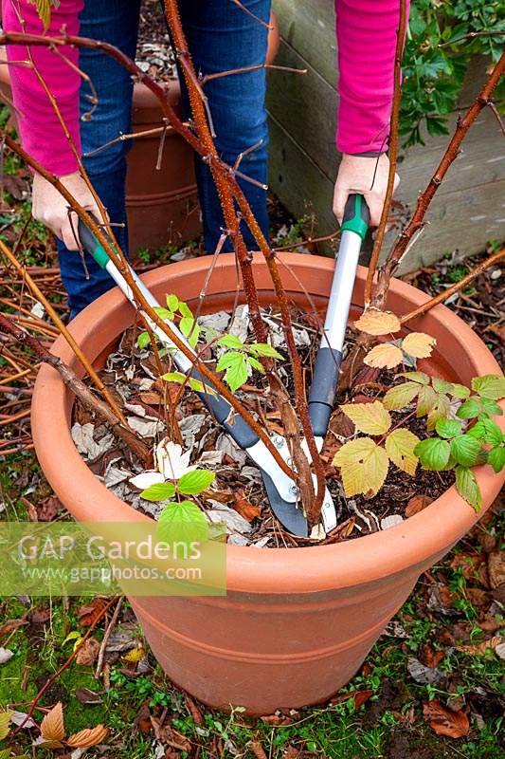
In reality, the yellow autumn leaf @ 362,466 is 6 centimetres wide.
From the viewpoint of this photo, the green leaf @ 190,382 is 129 centimetres away.
The estimated length of the green leaf @ 190,382 is 7 centimetres.
The z-distance from the camera to the yellow autumn leaf @ 362,466 is 126 centimetres.
The distance from the camera to the lopper green handle @ 92,244 is 141 centimetres.
In camera coordinates, the smaller terracotta pot @ 164,185 has a depth of 225 centimetres.
